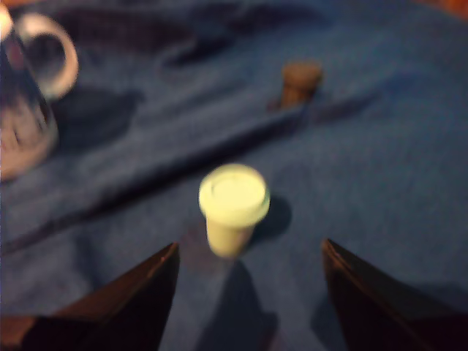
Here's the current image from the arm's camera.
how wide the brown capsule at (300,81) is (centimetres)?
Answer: Around 2.8 cm
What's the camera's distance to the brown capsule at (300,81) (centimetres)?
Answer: Around 26.7 cm
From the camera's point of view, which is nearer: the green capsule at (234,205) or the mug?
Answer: The green capsule
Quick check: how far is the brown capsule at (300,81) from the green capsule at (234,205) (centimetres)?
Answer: Around 15.0 cm
